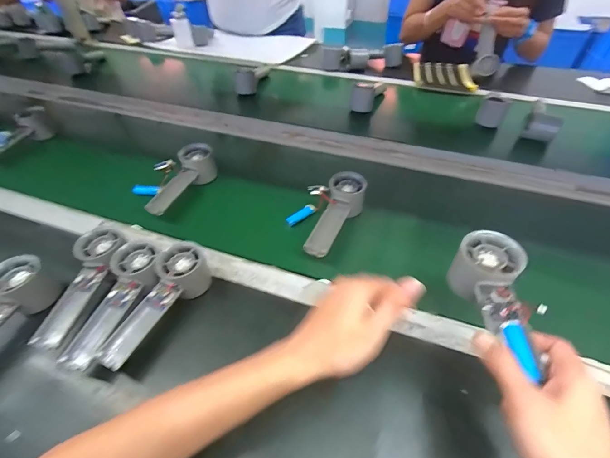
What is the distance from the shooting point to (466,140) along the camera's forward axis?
1010 mm

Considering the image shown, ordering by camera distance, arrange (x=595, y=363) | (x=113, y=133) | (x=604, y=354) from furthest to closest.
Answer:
(x=113, y=133) > (x=604, y=354) > (x=595, y=363)

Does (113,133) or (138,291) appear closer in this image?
(138,291)

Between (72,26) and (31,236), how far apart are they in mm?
943

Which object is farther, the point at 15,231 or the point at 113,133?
the point at 113,133

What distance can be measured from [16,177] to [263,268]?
25.01 inches

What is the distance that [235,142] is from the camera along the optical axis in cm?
141.0

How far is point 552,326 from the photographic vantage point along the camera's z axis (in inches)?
21.39

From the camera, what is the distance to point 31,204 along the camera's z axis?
0.550 metres

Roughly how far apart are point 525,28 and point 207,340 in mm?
1073

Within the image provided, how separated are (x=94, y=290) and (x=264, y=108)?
0.670m

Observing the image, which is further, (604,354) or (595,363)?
(604,354)

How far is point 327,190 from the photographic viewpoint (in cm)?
48.4

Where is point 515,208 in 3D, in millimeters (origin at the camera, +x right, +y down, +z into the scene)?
(403, -39, 592)

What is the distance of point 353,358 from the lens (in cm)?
25.9

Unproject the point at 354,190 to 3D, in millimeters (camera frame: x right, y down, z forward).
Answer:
(78, -62, 492)

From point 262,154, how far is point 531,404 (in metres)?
1.442

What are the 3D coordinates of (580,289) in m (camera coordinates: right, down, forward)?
(0.471, 0.104, 0.528)

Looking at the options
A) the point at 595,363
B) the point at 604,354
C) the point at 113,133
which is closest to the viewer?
the point at 595,363

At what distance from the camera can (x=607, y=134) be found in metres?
1.150

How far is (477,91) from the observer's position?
805 millimetres

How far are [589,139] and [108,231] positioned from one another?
5.194 ft

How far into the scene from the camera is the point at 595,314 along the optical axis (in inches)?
20.01
